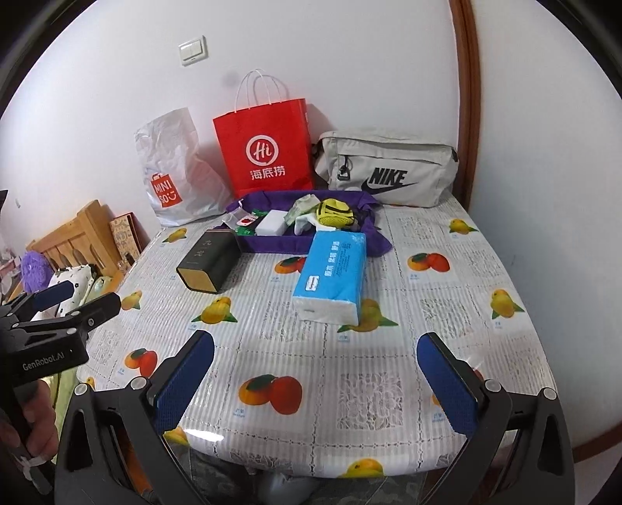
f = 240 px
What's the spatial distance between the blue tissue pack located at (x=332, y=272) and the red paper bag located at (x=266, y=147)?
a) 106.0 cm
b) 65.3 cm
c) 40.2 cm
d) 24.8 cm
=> c
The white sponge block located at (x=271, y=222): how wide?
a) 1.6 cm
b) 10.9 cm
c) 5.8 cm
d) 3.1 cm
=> c
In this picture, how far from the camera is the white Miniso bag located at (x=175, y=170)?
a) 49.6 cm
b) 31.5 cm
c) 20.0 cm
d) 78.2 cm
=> a
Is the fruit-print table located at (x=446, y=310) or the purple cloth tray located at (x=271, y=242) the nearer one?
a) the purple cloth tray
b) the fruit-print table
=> b
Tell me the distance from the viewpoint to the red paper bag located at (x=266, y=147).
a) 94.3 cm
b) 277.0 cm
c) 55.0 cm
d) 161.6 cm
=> c
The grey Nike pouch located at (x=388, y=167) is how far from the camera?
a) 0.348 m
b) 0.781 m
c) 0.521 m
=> c
